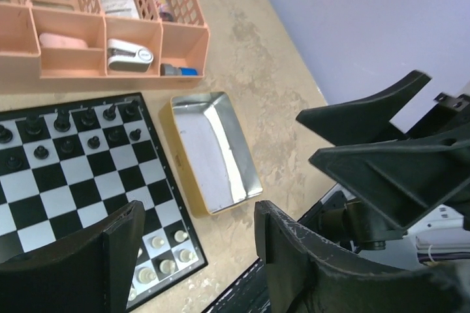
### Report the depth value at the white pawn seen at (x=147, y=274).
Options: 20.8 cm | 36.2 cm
36.2 cm

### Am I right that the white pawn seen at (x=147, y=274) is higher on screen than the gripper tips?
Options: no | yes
no

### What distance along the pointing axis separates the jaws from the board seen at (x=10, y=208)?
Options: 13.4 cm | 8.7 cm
8.7 cm

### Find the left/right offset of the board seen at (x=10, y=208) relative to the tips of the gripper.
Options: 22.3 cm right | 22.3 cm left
22.3 cm left

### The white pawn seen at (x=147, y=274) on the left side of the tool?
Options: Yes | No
Yes

